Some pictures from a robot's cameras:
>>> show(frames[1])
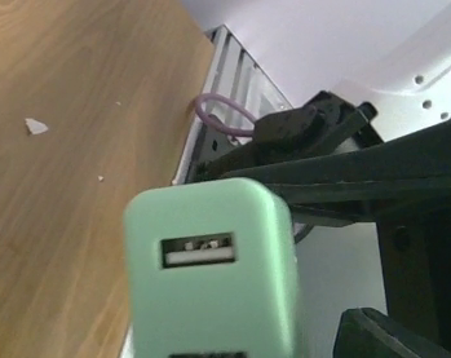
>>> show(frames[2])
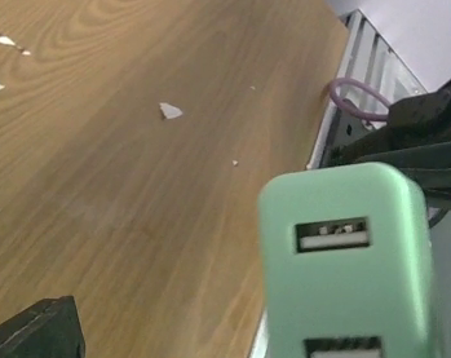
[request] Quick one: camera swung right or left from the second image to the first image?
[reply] right
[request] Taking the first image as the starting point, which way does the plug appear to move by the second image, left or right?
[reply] right
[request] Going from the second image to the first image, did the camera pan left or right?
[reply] right
